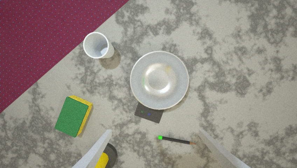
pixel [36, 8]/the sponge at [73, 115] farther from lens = Pixel [36, 8].
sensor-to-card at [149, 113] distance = 425 mm.
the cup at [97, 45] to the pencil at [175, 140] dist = 380 mm.
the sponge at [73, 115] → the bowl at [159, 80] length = 284 mm.
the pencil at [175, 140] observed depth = 421 mm.
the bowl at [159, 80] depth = 411 mm.
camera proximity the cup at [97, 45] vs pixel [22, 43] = The cup at [97, 45].
